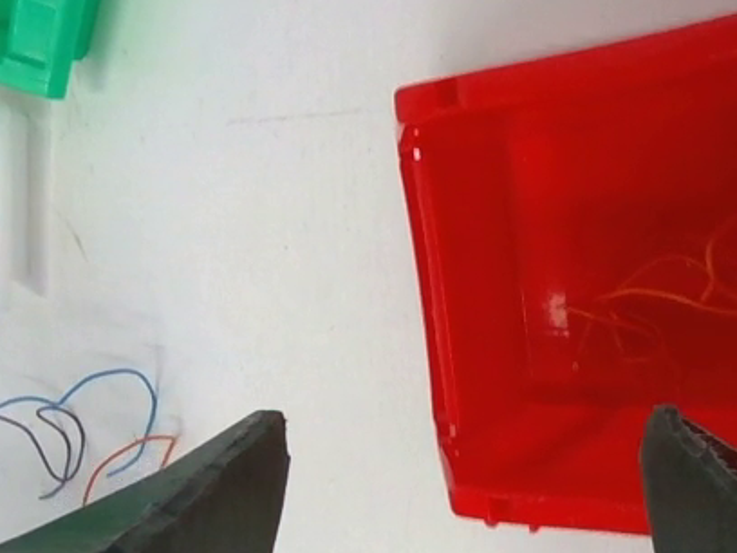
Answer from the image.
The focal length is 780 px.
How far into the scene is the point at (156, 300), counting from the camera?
42.4cm

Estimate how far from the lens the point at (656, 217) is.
24.6cm

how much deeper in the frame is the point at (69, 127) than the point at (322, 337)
9.7cm

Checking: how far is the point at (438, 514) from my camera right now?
32.6cm

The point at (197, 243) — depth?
39.7cm

